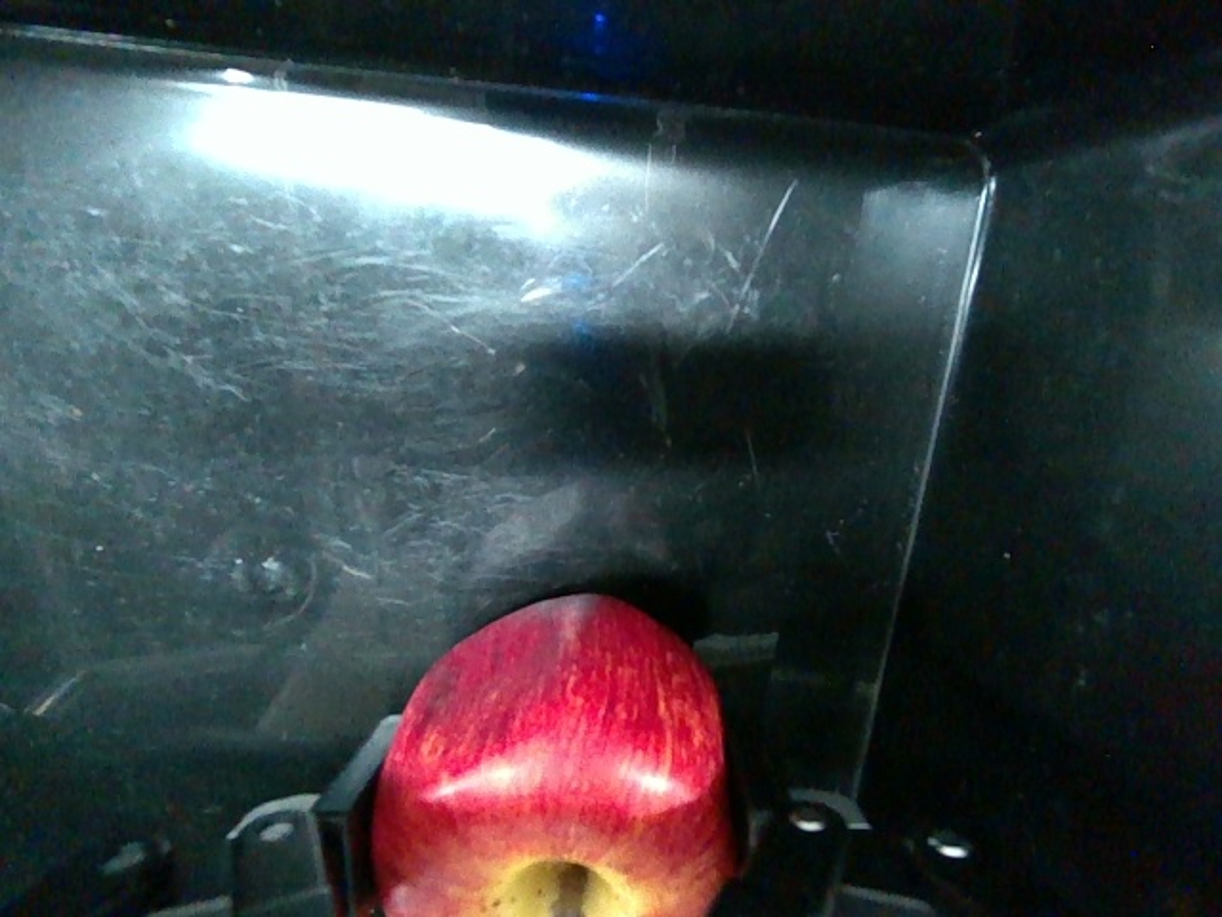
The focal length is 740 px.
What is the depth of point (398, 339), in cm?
15.8
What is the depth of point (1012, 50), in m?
0.115
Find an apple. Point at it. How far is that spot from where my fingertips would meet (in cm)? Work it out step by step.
Where the fingertips would meet: pixel (570, 746), depth ≈ 16.4 cm
Apple: pixel (554, 782), depth ≈ 11.0 cm
Ahead = object depth - fingertip depth = 11.0 - 16.4 = -5.4 cm
Right of the fingertips ≈ 0.1 cm
Down from the fingertips ≈ -1.5 cm
Total distance = √(ahead² + right² + down²) = √((-5.4)² + 0.1² + (-1.5)²) = 5.6 cm
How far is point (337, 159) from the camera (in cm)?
14.6
